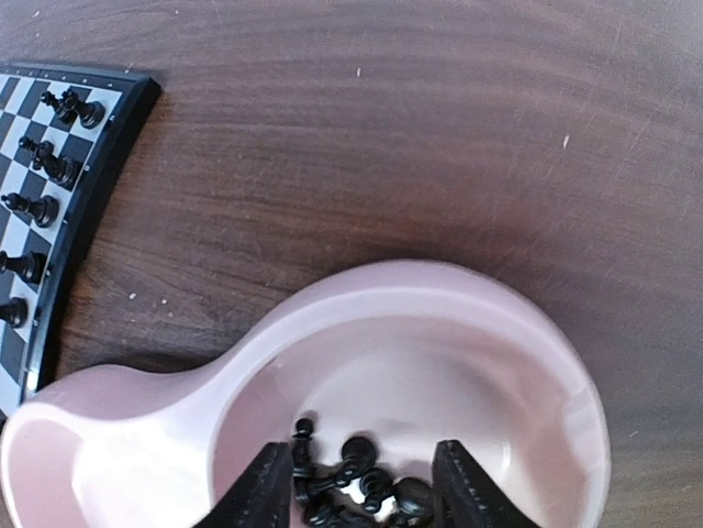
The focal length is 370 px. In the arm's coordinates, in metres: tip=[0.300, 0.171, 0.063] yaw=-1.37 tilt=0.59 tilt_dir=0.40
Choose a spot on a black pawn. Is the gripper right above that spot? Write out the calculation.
Black pawn: pixel (377, 481)
Going straight down, the gripper lands at: (380, 416)
Offset right in the picture ≈ -0.002 m
Offset up in the picture ≈ -0.028 m
Picture right, in the arm's axes = (cos(yaw), sin(yaw)) = (cos(-1.37), sin(-1.37)) = (0.199, -0.980)
Picture up, in the arm's axes = (-sin(yaw), cos(yaw)) = (0.980, 0.199)
Move = offset right × picture right + offset up × picture up = -0.002 × (0.199, -0.980) + (-0.028) × (0.980, 0.199) = (-0.028, -0.004) m
Goal = tip + move = (0.300, 0.171) + (-0.028, -0.004) = (0.272, 0.167) m
Distance to move = √((-0.028)² + (-0.004)²) = 0.028 m
Lined up (within 0.02 m)? 0.028 ≥ 0.02, so no
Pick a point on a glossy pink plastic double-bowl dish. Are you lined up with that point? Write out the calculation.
Glossy pink plastic double-bowl dish: pixel (415, 354)
Going straight down, the gripper lands at: (380, 416)
Offset right in the picture ≈ 0.014 m
Offset up in the picture ≈ 0.026 m
Picture right, in the arm's axes = (cos(yaw), sin(yaw)) = (cos(-1.37), sin(-1.37)) = (0.199, -0.980)
Picture up, in the arm's axes = (-sin(yaw), cos(yaw)) = (0.980, 0.199)
Move = offset right × picture right + offset up × picture up = 0.014 × (0.199, -0.980) + 0.026 × (0.980, 0.199) = (0.028, -0.009) m
Goal = tip + move = (0.300, 0.171) + (0.028, -0.009) = (0.328, 0.162) m
Distance to move = √(0.028² + (-0.009)²) = 0.029 m
Lined up (within 0.02 m)? 0.029 ≥ 0.02, so no
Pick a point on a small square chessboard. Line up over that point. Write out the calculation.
Small square chessboard: pixel (71, 121)
Going straight down, the gripper lands at: (380, 416)
Offset right in the picture ≈ -0.184 m
Offset up in the picture ≈ 0.157 m
Picture right, in the arm's axes = (cos(yaw), sin(yaw)) = (cos(-1.37), sin(-1.37)) = (0.199, -0.980)
Picture up, in the arm's axes = (-sin(yaw), cos(yaw)) = (0.980, 0.199)
Move = offset right × picture right + offset up × picture up = -0.184 × (0.199, -0.980) + 0.157 × (0.980, 0.199) = (0.117, 0.212) m
Goal = tip + move = (0.300, 0.171) + (0.117, 0.212) = (0.417, 0.383) m
Distance to move = √(0.117² + 0.212²) = 0.242 m
Lined up already (within 0.02 m)? 0.242 ≥ 0.02, so no
